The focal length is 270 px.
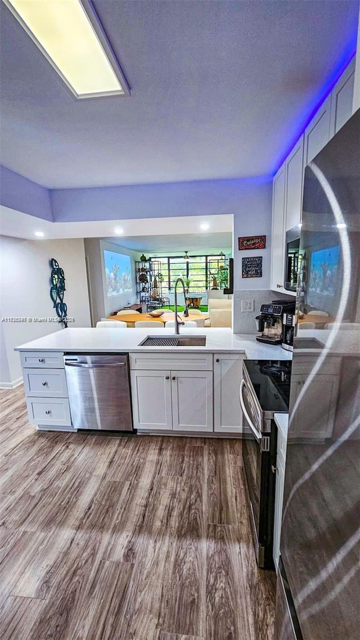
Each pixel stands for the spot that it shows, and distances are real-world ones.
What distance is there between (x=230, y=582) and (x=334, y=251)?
171 cm

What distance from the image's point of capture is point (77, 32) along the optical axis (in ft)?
3.34

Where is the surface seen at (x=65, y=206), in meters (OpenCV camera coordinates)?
(-1.20, -1.20, 2.89)

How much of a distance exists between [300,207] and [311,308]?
129 cm

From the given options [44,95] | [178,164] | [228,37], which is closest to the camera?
[228,37]

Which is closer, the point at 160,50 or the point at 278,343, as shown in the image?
the point at 160,50

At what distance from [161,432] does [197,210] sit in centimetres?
223

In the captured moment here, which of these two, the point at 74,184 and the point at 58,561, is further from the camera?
the point at 74,184

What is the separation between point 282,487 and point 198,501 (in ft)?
2.91

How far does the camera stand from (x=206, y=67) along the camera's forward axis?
1.20 meters

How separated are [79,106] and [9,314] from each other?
330cm

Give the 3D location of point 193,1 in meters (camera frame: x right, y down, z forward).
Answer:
(0.04, -1.04, 0.90)

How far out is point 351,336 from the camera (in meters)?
0.50

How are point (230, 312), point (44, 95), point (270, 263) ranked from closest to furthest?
point (44, 95)
point (270, 263)
point (230, 312)

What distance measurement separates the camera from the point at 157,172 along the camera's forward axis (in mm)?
2455

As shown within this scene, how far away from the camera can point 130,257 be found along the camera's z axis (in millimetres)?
9180

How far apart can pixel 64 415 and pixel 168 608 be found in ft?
6.14

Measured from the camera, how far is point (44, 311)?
15.4 ft

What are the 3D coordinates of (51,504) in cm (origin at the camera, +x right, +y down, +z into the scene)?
(-90, 130, 194)

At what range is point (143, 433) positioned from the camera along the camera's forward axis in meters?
2.72

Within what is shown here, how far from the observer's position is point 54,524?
1.77m

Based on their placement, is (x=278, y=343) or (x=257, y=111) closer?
(x=257, y=111)

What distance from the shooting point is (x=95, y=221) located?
2902 mm
